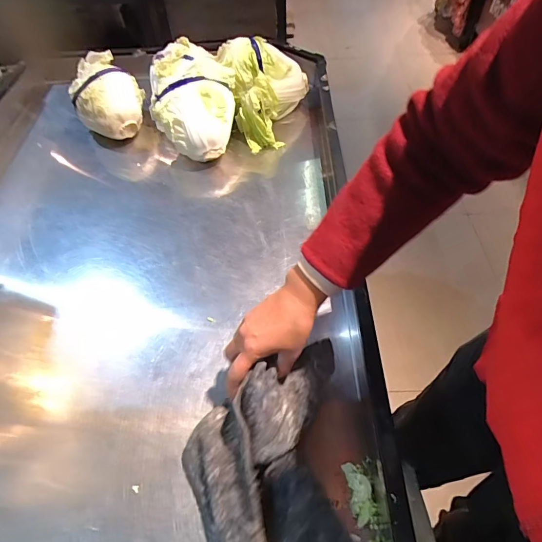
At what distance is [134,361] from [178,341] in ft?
0.217

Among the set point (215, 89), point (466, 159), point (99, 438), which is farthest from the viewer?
point (215, 89)

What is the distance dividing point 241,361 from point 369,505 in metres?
0.208

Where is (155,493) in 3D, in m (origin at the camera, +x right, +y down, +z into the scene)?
(-0.133, 0.258, 0.438)

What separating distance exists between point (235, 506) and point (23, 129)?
1.010 metres

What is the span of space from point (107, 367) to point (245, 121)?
0.585m

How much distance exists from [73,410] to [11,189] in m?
0.571

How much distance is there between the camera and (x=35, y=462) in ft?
1.522

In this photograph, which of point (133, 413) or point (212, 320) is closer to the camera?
point (133, 413)

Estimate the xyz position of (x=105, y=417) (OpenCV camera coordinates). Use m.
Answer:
(-0.215, 0.190, 0.490)

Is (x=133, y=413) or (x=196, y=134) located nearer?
(x=133, y=413)

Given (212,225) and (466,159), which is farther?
(212,225)

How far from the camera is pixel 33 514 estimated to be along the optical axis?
0.434 metres

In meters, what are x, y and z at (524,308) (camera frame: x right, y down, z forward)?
(0.139, 0.020, 0.206)

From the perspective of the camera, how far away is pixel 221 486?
39.9cm

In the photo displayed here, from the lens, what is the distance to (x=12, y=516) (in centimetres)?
43.3

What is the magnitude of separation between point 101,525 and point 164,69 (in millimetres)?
845

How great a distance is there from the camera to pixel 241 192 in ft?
2.495

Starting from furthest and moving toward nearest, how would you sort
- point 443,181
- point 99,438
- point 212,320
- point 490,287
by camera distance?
point 490,287, point 212,320, point 99,438, point 443,181

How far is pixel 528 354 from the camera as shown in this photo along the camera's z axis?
0.209 meters

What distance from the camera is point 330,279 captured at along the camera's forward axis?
0.373 m

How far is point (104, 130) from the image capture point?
33.89 inches

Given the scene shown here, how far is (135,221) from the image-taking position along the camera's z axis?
73.3 cm
